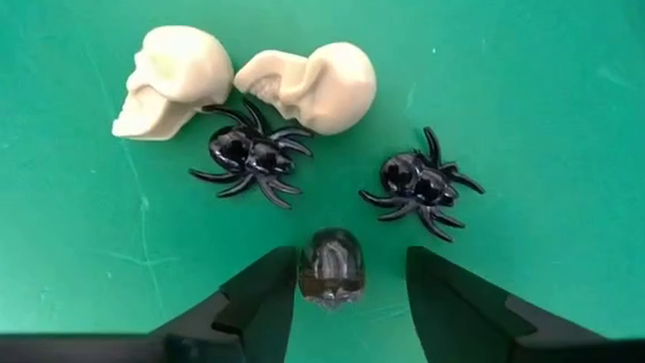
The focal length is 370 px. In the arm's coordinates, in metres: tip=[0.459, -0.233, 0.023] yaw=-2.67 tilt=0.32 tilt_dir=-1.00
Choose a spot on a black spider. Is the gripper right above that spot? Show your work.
Black spider: pixel (416, 176)
Where the gripper would land: (354, 260)
Gap right in the picture ≈ 0.016 m
Gap up in the picture ≈ 0.024 m
Picture right, in the arm's axes = (cos(yaw), sin(yaw)) = (cos(-2.67), sin(-2.67)) = (-0.891, -0.454)
Picture up, in the arm's axes = (-sin(yaw), cos(yaw)) = (0.454, -0.891)
Move = gap right · picture right + gap up · picture up = 0.016 · (-0.891, -0.454) + 0.024 · (0.454, -0.891) = (-0.003, -0.029) m
Target = tip + move = (0.459, -0.233) + (-0.003, -0.029) = (0.456, -0.262) m
Distance to move = √((-0.003)² + (-0.029)²) = 0.029 m
Lined up (within 0.02 m)? 0.029 ≥ 0.02, so no
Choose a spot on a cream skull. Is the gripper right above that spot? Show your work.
Cream skull: pixel (181, 79)
Where the gripper would land: (354, 260)
Gap right in the picture ≈ -0.042 m
Gap up in the picture ≈ 0.047 m
Picture right, in the arm's axes = (cos(yaw), sin(yaw)) = (cos(-2.67), sin(-2.67)) = (-0.891, -0.454)
Picture up, in the arm's axes = (-sin(yaw), cos(yaw)) = (0.454, -0.891)
Move = gap right · picture right + gap up · picture up = -0.042 · (-0.891, -0.454) + 0.047 · (0.454, -0.891) = (0.059, -0.023) m
Target = tip + move = (0.459, -0.233) + (0.059, -0.023) = (0.518, -0.256) m
Distance to move = √(0.059² + (-0.023)²) = 0.063 m
Lined up (within 0.02 m)? 0.063 ≥ 0.02, so no
